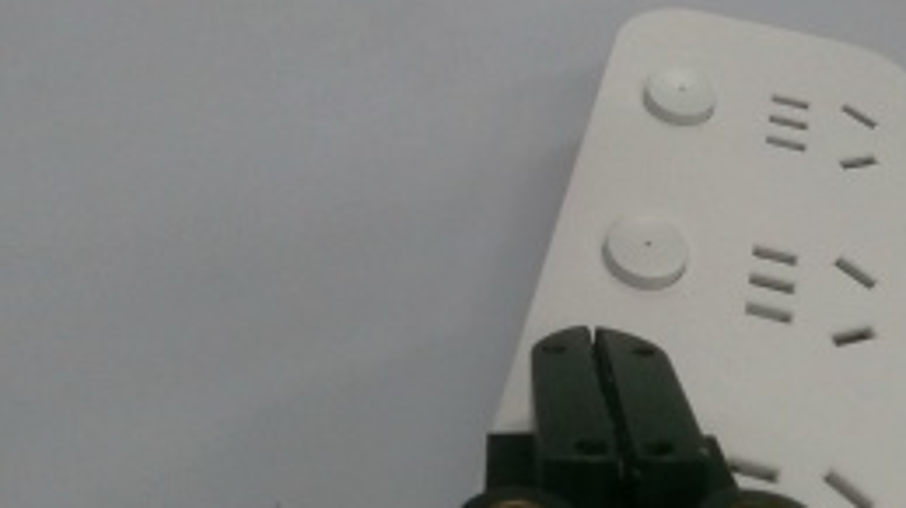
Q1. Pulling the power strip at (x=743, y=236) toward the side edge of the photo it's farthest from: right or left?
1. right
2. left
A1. 2

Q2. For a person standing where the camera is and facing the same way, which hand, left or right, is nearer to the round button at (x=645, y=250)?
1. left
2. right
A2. 2

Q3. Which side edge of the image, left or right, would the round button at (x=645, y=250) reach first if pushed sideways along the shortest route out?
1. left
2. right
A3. 2

